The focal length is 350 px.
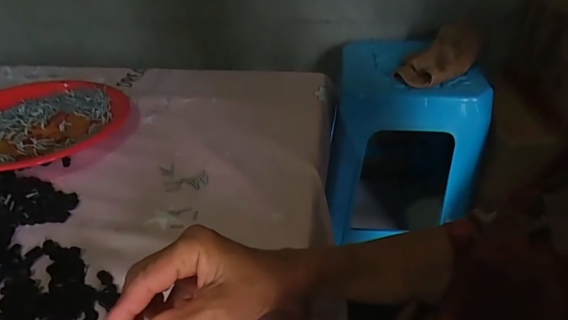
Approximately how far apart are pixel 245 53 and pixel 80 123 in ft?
1.794

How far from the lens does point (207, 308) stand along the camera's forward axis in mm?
223

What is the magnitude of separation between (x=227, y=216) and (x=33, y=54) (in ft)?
3.065

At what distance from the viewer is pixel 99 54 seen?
3.301 feet

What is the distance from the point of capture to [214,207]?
41.8 cm

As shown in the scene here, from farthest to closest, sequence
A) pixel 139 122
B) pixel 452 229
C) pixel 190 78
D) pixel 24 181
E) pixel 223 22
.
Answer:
1. pixel 223 22
2. pixel 190 78
3. pixel 139 122
4. pixel 24 181
5. pixel 452 229

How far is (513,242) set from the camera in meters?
0.210

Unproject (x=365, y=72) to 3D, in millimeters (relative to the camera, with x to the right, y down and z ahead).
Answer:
(183, -193, 789)

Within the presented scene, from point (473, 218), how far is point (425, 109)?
354 millimetres

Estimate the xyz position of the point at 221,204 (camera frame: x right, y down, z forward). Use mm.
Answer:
(-74, 55, 421)

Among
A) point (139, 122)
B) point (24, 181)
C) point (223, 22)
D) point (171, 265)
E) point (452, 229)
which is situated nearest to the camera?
point (171, 265)

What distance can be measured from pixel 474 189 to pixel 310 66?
0.525 metres

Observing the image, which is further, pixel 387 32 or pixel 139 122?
pixel 387 32

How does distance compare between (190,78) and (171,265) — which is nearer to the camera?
(171,265)

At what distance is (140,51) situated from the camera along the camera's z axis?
0.996 m

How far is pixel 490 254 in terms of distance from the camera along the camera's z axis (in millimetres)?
213

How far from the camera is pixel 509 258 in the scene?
0.657 feet

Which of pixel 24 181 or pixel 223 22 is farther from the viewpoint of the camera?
pixel 223 22

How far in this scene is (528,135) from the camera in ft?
2.280

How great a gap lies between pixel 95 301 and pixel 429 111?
595 mm

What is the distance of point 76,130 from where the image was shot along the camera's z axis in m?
0.535

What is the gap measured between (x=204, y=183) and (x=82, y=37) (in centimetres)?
74.4

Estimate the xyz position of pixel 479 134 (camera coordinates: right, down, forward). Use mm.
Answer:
(375, -48, 666)
